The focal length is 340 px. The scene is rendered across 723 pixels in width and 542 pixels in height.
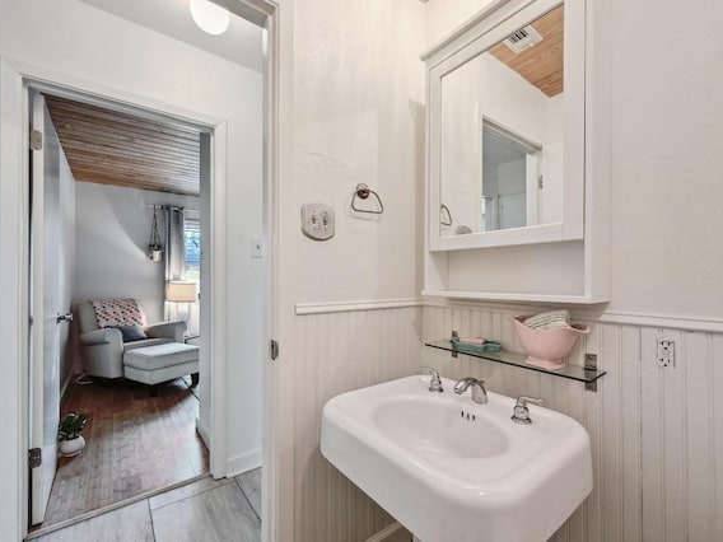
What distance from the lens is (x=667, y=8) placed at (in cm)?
81

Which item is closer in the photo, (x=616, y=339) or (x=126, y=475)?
(x=616, y=339)

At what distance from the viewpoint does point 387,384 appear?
3.87 ft

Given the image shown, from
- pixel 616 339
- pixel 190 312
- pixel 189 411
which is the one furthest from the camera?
pixel 190 312

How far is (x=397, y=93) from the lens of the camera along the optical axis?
139cm

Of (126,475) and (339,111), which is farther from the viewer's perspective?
(126,475)

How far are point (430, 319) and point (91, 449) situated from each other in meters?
2.42

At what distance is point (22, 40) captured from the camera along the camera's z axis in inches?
57.9

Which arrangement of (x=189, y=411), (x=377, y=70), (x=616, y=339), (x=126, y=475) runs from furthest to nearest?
(x=189, y=411) > (x=126, y=475) > (x=377, y=70) > (x=616, y=339)

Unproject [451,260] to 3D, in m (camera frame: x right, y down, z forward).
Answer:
(0.37, -0.04, 1.38)

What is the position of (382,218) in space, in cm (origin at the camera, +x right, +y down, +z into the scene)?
(9, -21, 135)

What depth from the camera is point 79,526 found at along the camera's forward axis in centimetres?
162

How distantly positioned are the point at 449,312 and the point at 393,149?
70 cm

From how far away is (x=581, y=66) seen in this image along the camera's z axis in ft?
2.91

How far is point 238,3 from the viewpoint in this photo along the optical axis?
1085 mm

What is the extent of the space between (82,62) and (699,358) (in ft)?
8.18

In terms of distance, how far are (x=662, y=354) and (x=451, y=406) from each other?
22.6 inches

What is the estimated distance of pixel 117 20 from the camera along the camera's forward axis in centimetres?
168

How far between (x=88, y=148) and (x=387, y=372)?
3410 millimetres

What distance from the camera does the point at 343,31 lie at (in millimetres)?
1251

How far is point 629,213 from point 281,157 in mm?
1031

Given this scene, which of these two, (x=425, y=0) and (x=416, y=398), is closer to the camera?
(x=416, y=398)

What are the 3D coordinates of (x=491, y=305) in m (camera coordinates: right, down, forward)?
(0.48, 0.13, 1.21)
